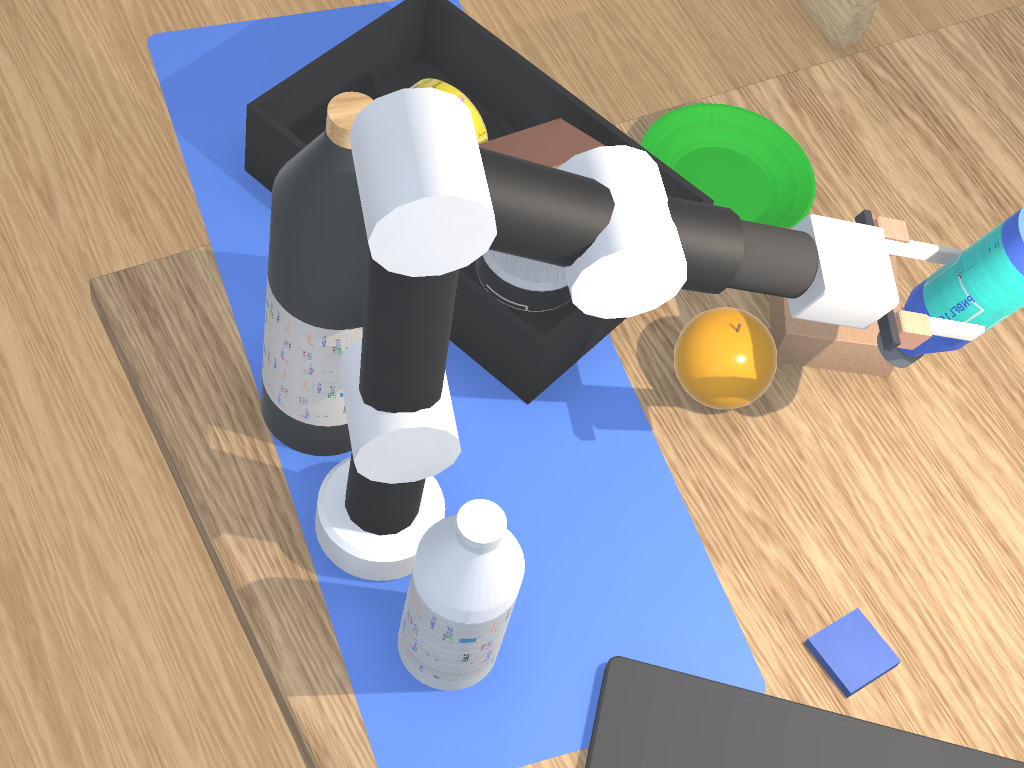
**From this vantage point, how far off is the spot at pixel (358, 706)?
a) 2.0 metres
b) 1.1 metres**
b

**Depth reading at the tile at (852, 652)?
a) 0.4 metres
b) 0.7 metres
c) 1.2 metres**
c

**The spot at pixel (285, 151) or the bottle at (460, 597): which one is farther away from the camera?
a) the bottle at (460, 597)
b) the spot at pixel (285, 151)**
b

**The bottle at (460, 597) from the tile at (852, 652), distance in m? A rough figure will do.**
0.3 metres.

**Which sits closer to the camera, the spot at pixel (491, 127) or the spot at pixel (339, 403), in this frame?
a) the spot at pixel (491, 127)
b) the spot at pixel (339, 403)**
b

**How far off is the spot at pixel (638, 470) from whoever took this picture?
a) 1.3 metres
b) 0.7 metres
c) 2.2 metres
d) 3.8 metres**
a

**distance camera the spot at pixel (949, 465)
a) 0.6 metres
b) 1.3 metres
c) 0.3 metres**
b

